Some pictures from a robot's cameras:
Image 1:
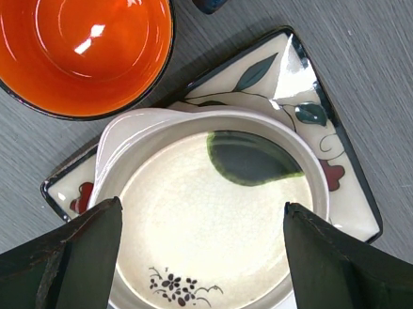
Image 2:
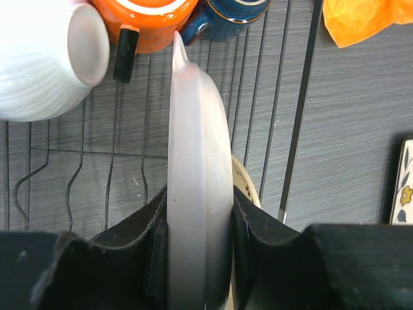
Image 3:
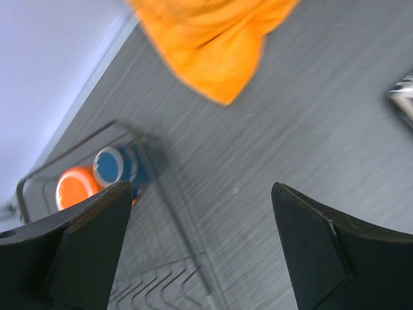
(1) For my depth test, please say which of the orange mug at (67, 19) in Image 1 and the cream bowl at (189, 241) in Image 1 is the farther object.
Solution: The cream bowl
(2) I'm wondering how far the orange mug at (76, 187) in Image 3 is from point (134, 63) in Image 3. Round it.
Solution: 23 centimeters
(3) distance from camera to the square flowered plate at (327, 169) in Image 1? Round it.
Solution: 30 centimeters
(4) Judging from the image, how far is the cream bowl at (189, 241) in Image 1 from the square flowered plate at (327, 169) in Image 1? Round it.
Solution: 13 centimeters
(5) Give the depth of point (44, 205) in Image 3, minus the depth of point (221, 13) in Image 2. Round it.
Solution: 34 centimeters
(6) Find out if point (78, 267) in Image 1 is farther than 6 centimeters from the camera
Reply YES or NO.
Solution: YES
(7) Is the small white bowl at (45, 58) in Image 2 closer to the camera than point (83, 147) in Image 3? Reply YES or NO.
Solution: YES
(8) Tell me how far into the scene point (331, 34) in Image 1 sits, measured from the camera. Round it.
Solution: 28 centimeters
